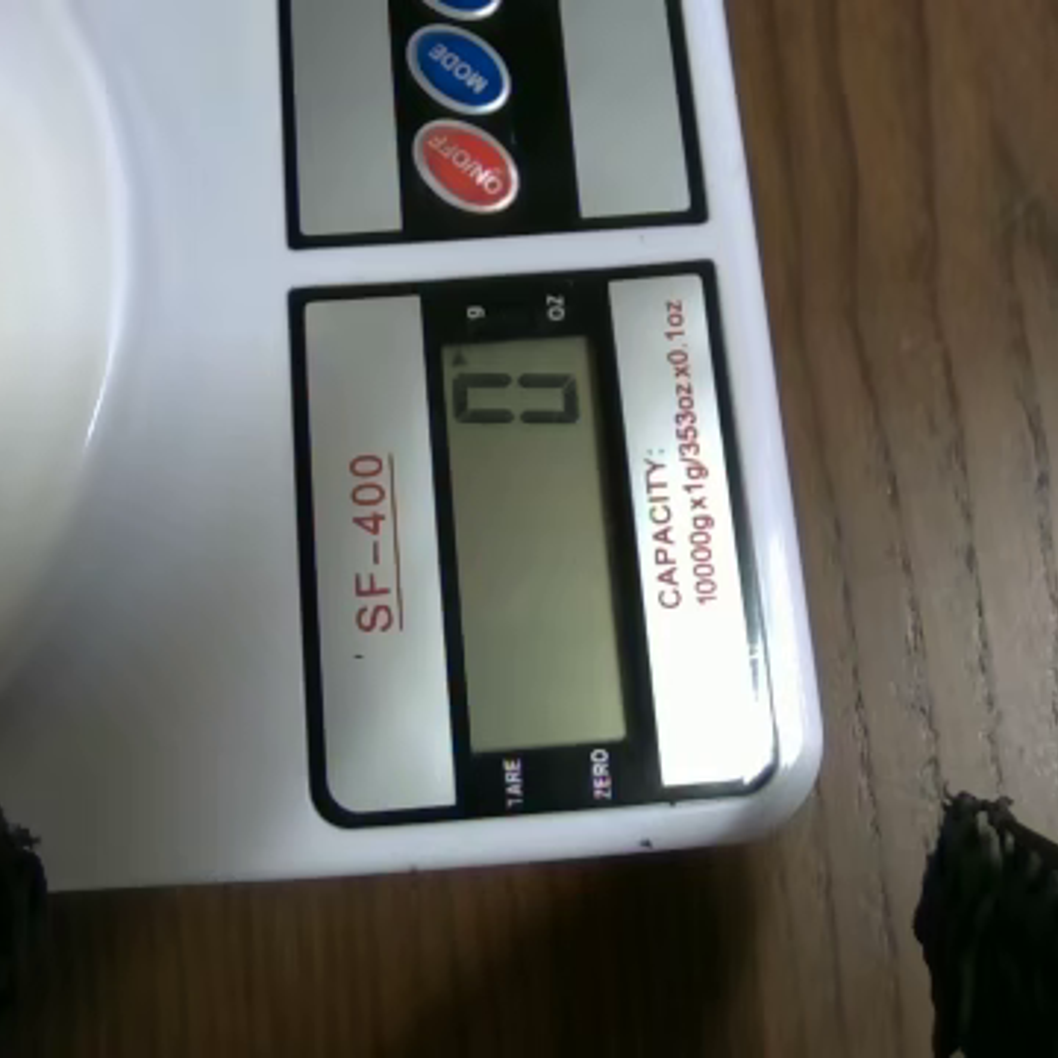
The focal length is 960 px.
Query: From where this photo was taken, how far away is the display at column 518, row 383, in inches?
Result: 4.9 in
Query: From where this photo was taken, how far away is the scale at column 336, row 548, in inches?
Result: 4.7 in
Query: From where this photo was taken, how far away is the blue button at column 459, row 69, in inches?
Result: 5.3 in
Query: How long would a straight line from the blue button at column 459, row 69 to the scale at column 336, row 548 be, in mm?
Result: 70 mm
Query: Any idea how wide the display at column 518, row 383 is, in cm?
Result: 1.9 cm
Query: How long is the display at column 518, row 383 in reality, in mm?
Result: 51 mm
